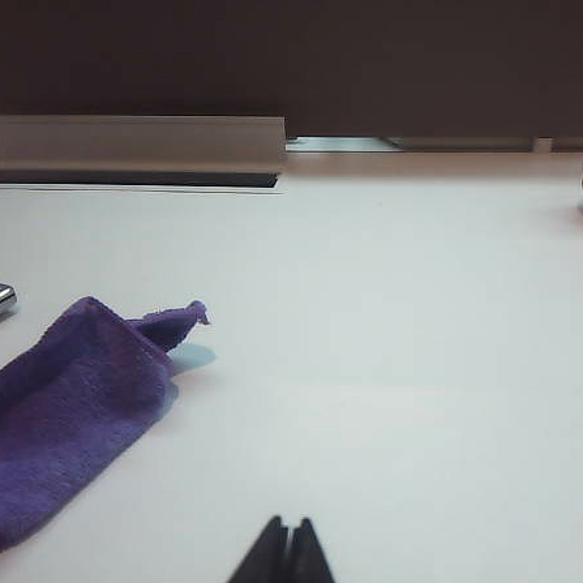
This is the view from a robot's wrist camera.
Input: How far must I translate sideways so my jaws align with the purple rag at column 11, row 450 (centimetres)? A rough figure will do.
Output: To be in line with the purple rag at column 11, row 450, the fingertips should slide 16 centimetres left.
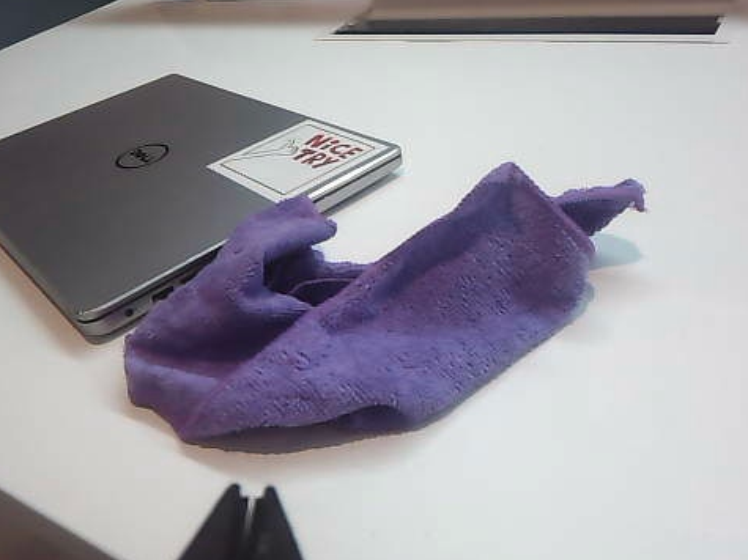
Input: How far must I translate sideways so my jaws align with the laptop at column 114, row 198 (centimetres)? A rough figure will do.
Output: To be in line with the laptop at column 114, row 198, the fingertips should slide 14 centimetres left.
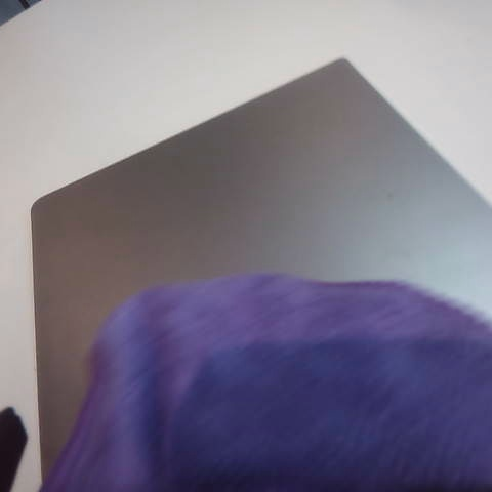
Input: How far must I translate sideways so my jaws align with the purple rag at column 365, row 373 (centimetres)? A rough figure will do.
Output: To be in line with the purple rag at column 365, row 373, the fingertips should slide 5 centimetres right.
